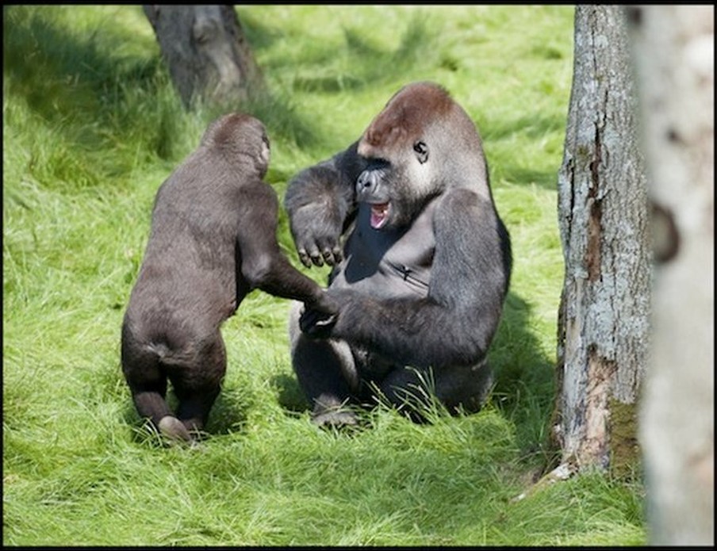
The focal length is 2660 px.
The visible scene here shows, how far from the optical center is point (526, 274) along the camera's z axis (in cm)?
1220

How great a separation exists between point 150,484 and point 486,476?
1.04m

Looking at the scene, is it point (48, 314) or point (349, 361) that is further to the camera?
point (48, 314)

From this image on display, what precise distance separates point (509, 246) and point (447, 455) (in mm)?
1064

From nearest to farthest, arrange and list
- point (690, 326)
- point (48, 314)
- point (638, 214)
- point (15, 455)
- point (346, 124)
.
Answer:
point (690, 326) → point (638, 214) → point (15, 455) → point (48, 314) → point (346, 124)

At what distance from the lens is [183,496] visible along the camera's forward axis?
26.1 feet

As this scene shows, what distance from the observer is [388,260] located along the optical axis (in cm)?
966

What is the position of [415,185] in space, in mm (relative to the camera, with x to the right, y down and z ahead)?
(200, -316, 9352)

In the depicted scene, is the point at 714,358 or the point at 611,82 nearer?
the point at 714,358

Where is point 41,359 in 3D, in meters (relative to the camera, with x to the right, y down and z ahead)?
(-1.28, 0.34, 10.70)

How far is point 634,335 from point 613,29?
0.87 metres

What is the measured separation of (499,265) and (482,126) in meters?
6.82

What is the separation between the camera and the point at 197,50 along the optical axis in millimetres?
15242

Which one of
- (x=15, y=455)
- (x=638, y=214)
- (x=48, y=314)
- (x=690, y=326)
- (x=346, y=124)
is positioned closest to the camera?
(x=690, y=326)

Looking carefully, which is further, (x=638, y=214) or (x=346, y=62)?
(x=346, y=62)

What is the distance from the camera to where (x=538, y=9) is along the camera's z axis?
20.3m

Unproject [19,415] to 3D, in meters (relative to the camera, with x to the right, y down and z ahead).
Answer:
(-1.22, 0.50, 9.56)

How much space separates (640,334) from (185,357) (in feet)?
6.26

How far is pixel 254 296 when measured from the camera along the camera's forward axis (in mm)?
11766

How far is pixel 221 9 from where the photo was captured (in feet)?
50.5

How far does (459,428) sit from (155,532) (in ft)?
5.50

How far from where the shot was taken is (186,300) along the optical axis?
8.87 metres

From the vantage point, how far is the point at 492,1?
2039 cm
